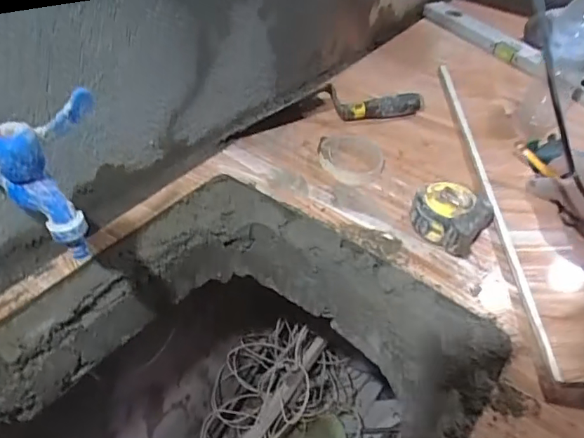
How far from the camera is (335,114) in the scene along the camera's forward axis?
0.777m

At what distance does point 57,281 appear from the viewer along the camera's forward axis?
1.684 ft

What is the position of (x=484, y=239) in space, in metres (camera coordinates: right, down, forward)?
(0.232, 0.024, 0.597)

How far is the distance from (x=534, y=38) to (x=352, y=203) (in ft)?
2.074

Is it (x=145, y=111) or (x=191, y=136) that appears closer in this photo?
(x=145, y=111)

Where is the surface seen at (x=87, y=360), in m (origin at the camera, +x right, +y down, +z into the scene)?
(-0.234, 0.161, 0.548)

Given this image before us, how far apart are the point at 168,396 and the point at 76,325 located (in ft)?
1.991

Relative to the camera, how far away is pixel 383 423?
144.1cm

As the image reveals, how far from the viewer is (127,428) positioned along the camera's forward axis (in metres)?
0.971

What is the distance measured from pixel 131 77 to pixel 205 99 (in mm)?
175

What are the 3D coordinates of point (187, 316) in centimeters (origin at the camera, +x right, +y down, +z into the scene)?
(-25.3, 23.4, 116.7)

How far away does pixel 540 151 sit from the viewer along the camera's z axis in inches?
25.99

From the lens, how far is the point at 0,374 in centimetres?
46.2

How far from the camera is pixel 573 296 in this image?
0.516 metres

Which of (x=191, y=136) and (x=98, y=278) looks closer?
(x=98, y=278)

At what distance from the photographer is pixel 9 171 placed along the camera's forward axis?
0.323 m

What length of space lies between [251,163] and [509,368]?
403 millimetres

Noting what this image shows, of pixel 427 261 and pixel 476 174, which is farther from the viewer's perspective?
pixel 476 174

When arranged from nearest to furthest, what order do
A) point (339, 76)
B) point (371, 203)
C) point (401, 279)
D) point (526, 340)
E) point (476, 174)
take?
point (526, 340)
point (401, 279)
point (371, 203)
point (476, 174)
point (339, 76)

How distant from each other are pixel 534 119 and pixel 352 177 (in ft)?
1.141

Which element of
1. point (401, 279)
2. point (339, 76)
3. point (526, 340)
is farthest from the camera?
point (339, 76)

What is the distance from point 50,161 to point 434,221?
0.426 metres

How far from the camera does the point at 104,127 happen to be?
531 millimetres
